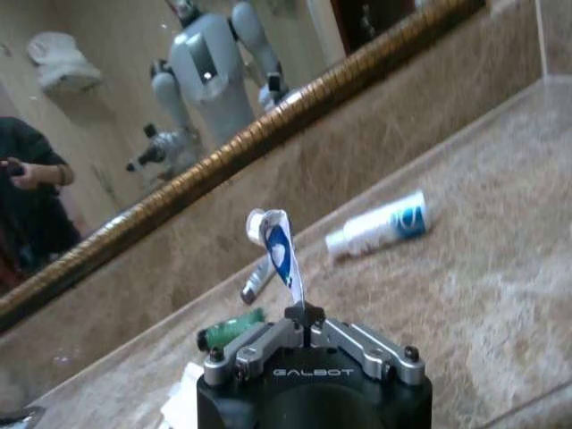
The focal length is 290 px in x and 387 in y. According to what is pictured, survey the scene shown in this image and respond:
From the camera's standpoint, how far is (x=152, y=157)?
3.529ft

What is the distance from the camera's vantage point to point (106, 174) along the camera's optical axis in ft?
7.083

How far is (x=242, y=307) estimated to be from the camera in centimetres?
47.9

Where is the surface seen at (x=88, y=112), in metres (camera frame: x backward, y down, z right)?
(-2.195, -0.615, -1.524)

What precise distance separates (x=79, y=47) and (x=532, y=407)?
9.833 feet

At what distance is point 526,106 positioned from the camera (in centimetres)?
46.1

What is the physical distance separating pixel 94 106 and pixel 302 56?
171.6cm

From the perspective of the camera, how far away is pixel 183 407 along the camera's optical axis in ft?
1.163

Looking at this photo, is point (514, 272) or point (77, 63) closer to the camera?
point (514, 272)

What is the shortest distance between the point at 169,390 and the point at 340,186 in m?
0.367

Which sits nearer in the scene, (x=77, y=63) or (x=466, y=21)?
(x=466, y=21)

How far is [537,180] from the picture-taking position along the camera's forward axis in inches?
13.52

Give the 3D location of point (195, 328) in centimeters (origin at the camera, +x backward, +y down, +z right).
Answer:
(-50.4, 14.1, -16.2)

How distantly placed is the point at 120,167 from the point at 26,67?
27.53 inches

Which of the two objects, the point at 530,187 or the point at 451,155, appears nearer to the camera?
the point at 530,187

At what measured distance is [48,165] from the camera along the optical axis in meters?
1.396

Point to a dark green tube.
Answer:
(230, 330)

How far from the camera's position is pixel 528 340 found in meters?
0.229
